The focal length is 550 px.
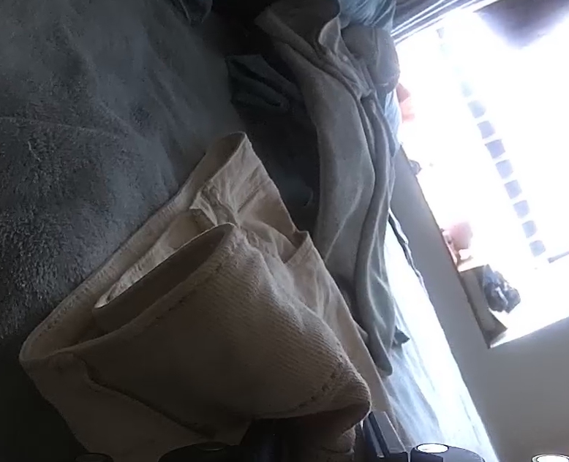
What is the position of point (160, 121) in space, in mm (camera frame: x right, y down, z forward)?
(-77, -68, 330)

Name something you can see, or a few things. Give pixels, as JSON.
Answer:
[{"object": "beige trousers", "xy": [211, 326]}]

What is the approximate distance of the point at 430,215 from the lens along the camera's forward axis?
7.632 feet

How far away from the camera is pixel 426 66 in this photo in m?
2.39

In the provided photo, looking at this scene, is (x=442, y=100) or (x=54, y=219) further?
(x=442, y=100)

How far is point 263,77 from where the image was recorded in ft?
1.82

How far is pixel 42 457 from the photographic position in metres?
0.13

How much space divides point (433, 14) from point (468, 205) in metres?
0.99

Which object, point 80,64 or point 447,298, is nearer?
point 80,64

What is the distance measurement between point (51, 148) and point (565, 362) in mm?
2456

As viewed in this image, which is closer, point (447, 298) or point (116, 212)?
point (116, 212)

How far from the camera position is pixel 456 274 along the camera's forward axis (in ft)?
7.55

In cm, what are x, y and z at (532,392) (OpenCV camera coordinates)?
(111.5, 71.1, 220.8)

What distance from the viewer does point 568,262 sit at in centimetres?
257.1

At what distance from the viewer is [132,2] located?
0.37 meters

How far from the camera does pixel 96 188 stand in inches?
8.17

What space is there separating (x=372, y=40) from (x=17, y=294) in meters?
0.72

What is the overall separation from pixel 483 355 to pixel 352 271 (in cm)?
192.7
